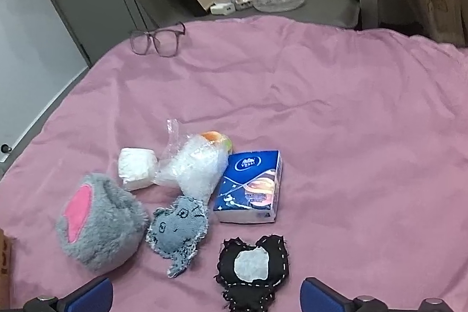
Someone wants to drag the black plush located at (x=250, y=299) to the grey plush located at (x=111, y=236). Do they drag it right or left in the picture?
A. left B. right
A
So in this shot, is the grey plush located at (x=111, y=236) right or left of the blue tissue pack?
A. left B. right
A
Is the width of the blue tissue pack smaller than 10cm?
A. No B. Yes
B
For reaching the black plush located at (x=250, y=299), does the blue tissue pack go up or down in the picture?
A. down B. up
A
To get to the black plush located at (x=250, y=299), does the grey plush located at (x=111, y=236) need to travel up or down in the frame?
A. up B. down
B
